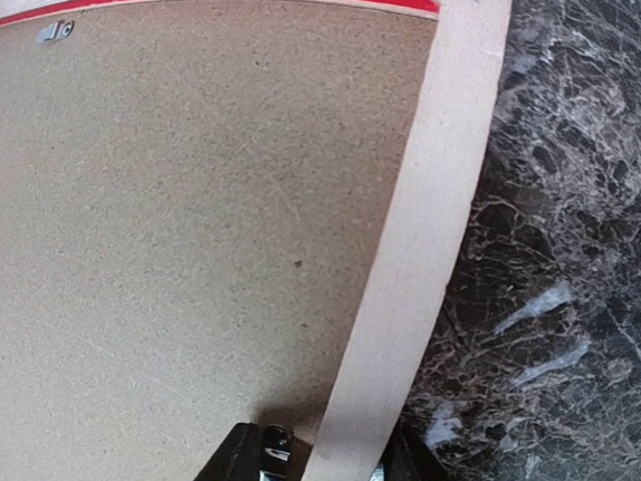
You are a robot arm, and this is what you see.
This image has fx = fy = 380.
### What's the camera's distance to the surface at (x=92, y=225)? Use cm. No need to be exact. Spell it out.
Eleven centimetres.

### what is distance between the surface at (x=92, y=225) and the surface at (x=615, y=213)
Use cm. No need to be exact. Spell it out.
Fifteen centimetres.

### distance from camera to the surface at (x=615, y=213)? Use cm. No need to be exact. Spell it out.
Eight centimetres.

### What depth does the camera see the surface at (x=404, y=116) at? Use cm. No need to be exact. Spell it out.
Eight centimetres.

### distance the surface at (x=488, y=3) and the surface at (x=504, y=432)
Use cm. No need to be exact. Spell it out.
Eleven centimetres.

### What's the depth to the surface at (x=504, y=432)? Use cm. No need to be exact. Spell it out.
Nine centimetres.

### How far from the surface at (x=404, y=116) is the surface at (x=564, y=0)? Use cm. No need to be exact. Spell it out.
Seven centimetres.

